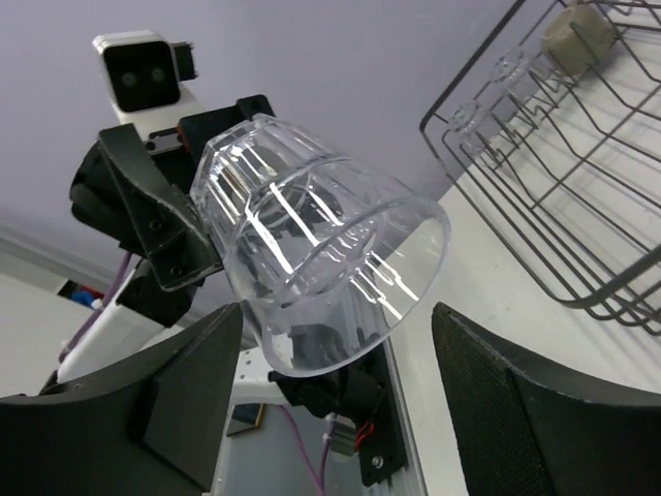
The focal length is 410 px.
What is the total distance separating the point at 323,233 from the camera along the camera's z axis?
0.127 m

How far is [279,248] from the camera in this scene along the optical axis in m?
0.134

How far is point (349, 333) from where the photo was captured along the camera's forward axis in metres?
0.150

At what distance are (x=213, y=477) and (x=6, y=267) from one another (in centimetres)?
357.2

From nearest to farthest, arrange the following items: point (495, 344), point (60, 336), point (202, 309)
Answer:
point (495, 344) < point (202, 309) < point (60, 336)

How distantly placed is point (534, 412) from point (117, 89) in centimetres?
27.0

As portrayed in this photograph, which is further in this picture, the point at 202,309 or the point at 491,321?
the point at 202,309

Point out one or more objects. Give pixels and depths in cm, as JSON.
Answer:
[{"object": "olive-grey cup", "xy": [578, 31], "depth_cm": 43.8}, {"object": "tumbler", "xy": [320, 243], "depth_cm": 12.6}, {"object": "rack", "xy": [558, 176], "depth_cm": 46.2}]

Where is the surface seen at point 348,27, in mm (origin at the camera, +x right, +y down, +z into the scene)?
(13, -307, 546)

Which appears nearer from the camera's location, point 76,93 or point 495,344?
point 495,344

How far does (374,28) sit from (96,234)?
55.4cm

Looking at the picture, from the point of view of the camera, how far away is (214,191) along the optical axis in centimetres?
15.7

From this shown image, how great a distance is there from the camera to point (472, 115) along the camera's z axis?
51.2 centimetres

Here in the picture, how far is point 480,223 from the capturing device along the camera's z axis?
1.766 ft

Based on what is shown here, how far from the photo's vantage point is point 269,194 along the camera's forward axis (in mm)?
140

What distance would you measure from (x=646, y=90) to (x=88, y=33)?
668mm

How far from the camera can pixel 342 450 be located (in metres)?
0.549

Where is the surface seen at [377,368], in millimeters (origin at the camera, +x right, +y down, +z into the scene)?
(53, 155, 555)
